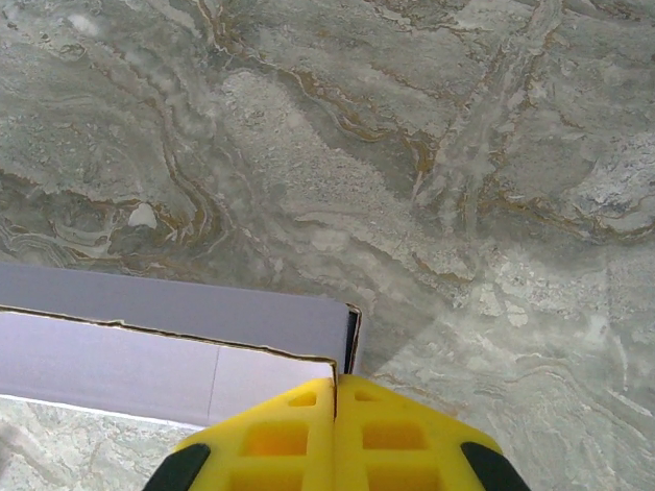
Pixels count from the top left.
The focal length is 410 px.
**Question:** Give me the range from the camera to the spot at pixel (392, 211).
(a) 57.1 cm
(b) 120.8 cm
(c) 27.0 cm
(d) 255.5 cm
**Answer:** c

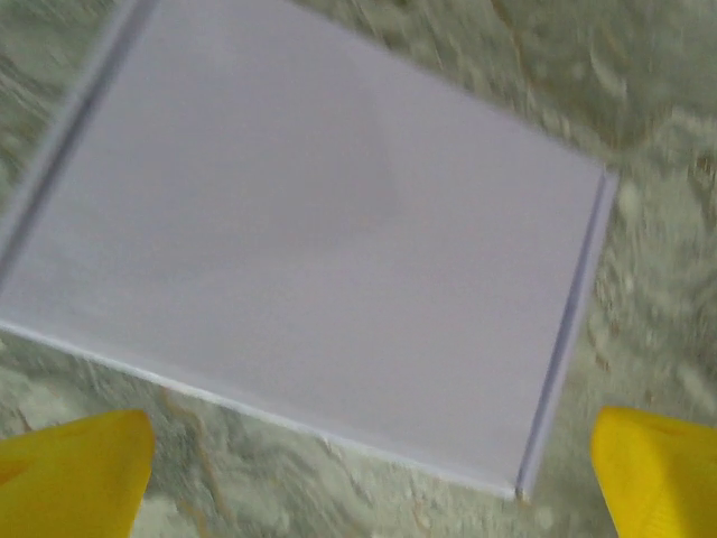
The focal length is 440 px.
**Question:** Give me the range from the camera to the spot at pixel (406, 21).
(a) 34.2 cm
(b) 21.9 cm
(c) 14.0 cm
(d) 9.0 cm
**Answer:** b

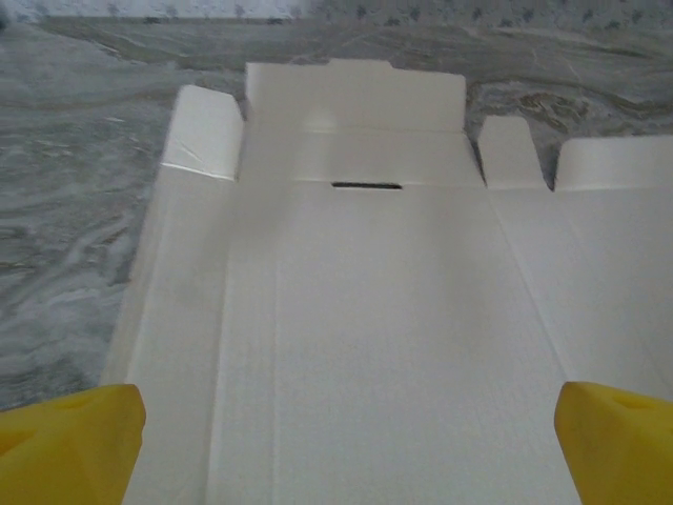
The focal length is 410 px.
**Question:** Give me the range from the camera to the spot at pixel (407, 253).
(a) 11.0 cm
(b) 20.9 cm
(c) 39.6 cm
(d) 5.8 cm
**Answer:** b

